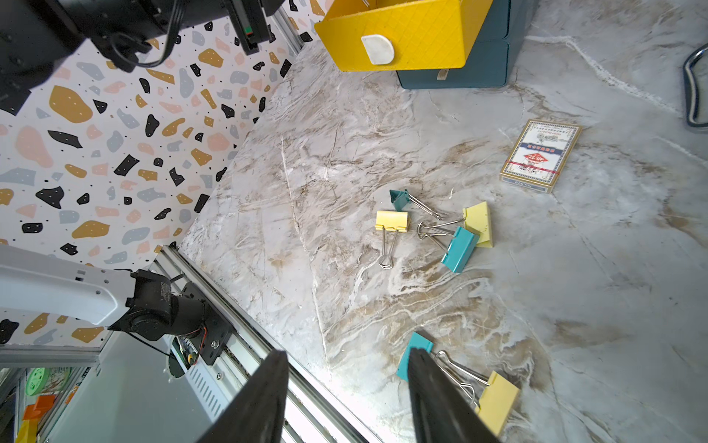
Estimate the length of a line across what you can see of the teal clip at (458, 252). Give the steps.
Actual size ≈ 5.0 cm
Endpoints: (450, 269), (469, 231)
Size in the image = sqrt((469 - 450)^2 + (269 - 231)^2) = 42 px
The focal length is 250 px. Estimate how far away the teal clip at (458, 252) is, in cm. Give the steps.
Depth = focal length * actual size / size in the image = 250 * 5.0 / 42 = 29.8 cm
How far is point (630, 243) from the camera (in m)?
0.26
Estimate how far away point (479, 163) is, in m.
0.37
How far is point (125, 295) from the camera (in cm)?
37.1
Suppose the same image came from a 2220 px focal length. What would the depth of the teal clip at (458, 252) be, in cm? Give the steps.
Depth = focal length * actual size / size in the image = 2220 * 5.0 / 42 = 264.3 cm
